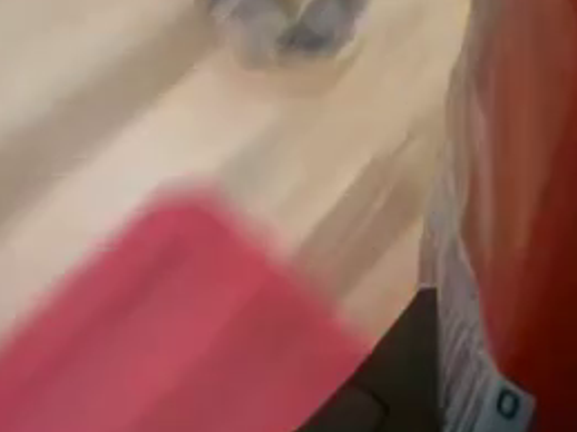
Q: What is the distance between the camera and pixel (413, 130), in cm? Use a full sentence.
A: Pixel (413, 130) has a depth from the camera of 37.9 centimeters.
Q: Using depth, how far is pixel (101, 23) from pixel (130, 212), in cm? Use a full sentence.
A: The segment joining pixel (101, 23) and pixel (130, 212) has a length of 9.6 centimeters.
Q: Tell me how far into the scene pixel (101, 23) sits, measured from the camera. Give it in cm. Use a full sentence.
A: The distance from the camera to pixel (101, 23) is 37.2 centimeters.
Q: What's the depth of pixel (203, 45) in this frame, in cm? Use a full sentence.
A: From the viewpoint of this photo, pixel (203, 45) is 37.5 centimeters away.
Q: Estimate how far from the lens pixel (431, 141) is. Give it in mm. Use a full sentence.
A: Pixel (431, 141) lies at roughly 379 millimeters from the camera.
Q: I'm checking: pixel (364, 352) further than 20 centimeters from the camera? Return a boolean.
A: True
